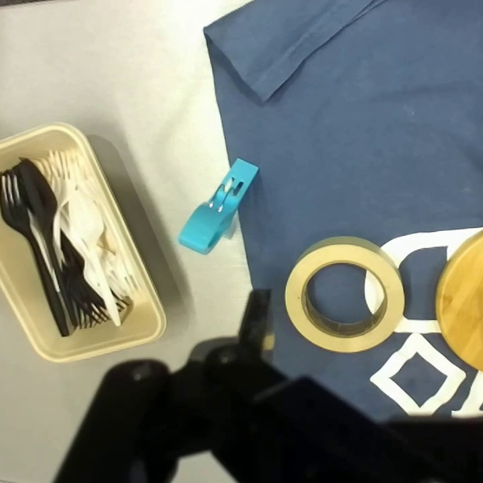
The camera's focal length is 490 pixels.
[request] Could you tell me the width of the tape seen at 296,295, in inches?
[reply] 4.5in
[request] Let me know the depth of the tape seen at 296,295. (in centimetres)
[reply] 47.5cm
